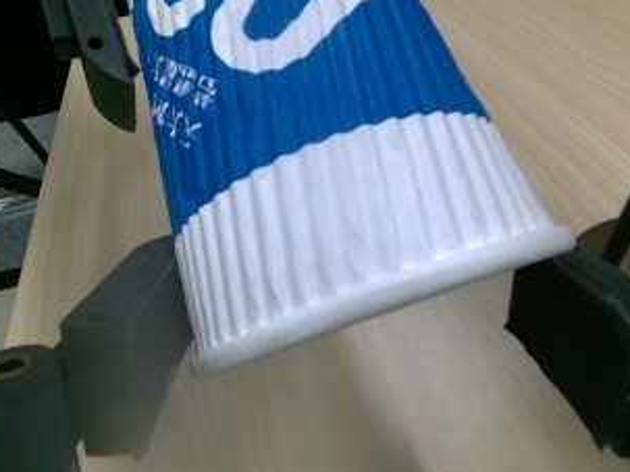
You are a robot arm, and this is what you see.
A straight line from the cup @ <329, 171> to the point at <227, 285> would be 20 millimetres long.
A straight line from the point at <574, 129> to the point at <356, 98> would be 244 millimetres long.
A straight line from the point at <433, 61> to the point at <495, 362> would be 135 millimetres long.
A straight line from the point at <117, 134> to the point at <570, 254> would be 292 millimetres long.
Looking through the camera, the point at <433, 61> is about 65 millimetres away.
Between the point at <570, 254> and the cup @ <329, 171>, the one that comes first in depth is the cup @ <329, 171>.
